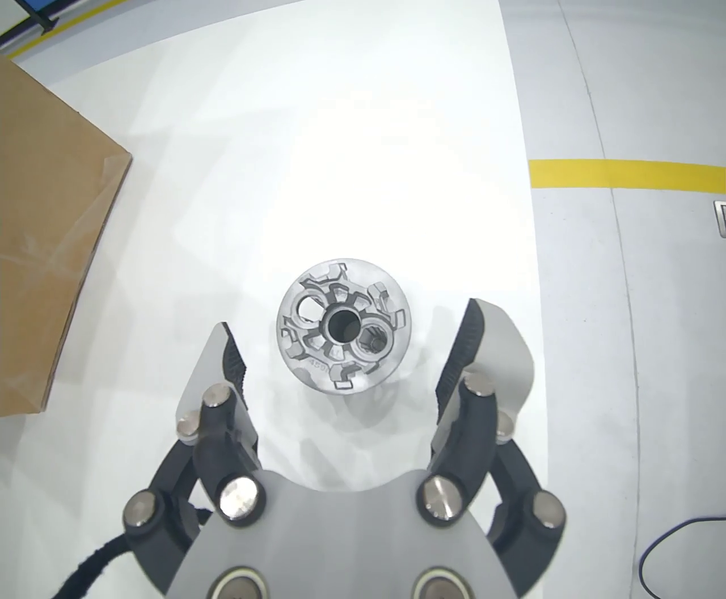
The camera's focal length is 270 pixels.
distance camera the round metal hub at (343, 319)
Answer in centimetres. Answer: About 11.6cm
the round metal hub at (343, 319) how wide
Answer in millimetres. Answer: About 55mm
